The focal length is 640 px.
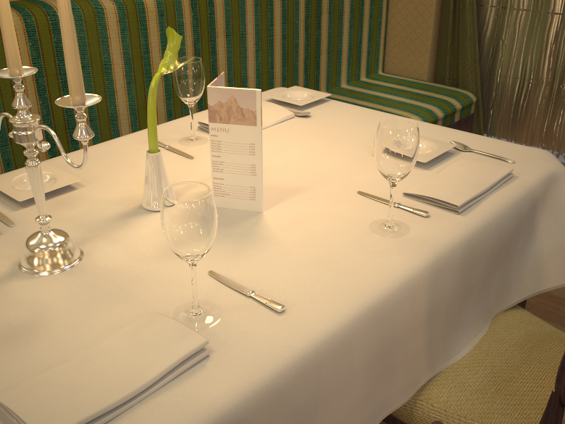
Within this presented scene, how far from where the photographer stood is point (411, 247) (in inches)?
50.0

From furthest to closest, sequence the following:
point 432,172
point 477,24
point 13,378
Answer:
point 477,24, point 432,172, point 13,378

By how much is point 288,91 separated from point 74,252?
1.13 m

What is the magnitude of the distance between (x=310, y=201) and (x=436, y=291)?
0.36 meters

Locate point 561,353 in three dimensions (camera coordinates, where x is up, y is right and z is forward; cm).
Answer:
(-31, 60, 141)

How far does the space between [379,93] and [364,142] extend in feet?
6.25

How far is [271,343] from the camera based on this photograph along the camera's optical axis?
3.29ft

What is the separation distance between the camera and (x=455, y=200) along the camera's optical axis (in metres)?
1.41

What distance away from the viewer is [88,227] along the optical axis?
1341 mm

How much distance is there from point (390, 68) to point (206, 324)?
3260 mm

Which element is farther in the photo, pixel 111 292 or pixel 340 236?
pixel 340 236

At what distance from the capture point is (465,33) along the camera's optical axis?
11.9 feet

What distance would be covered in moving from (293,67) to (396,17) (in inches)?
35.4

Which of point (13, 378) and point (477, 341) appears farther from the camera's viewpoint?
point (477, 341)

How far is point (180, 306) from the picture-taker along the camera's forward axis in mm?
1085

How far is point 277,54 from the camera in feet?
10.6

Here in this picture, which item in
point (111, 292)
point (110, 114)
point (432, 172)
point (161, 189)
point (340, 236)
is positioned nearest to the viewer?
point (111, 292)

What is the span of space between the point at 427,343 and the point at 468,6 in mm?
2799

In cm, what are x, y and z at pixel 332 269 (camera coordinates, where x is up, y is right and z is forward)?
(-11, 9, 119)

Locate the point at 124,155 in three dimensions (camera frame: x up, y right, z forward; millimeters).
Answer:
(151, -420, 1702)

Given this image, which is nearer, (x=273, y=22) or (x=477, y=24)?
(x=273, y=22)

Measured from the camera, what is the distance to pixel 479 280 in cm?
140

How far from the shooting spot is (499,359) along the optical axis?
1.37 meters
